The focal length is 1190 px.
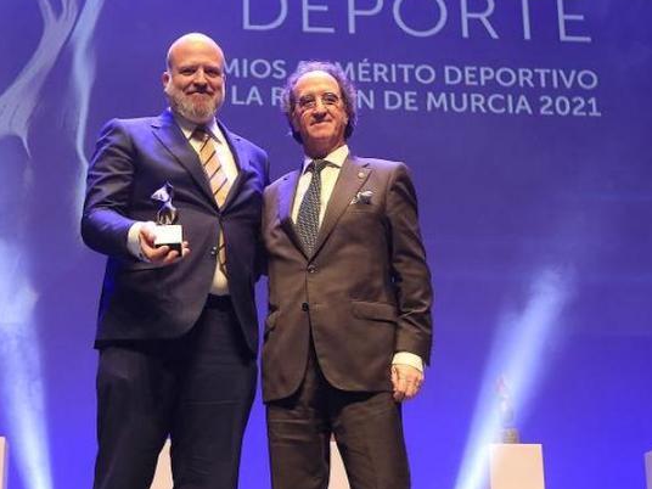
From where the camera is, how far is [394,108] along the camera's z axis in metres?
4.65

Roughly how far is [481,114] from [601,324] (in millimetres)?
929

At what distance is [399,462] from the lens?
2.40m

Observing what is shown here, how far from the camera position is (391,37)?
15.5ft

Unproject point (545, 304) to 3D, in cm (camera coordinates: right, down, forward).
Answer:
(83, 23, 456)

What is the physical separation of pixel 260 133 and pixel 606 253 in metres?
1.40

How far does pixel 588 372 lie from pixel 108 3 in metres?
2.33

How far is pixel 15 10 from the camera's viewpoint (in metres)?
4.54

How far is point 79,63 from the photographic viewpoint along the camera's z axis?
453 cm

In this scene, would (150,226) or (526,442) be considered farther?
(526,442)

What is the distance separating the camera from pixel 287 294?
2.50 metres

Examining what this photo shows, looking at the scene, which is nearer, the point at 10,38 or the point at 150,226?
the point at 150,226

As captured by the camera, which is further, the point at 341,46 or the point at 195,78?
the point at 341,46

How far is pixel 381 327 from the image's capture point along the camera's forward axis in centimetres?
247

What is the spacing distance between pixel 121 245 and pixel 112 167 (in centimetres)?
24

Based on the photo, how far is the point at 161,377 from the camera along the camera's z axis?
2.35 m

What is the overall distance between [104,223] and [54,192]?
2.16 meters

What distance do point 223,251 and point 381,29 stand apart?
2.49m

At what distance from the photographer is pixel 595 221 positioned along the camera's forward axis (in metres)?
4.66

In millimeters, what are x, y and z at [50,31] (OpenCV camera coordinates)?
(-1062, -824, 4536)

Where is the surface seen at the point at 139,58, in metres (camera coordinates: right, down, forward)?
(-0.72, -0.72, 4.56)
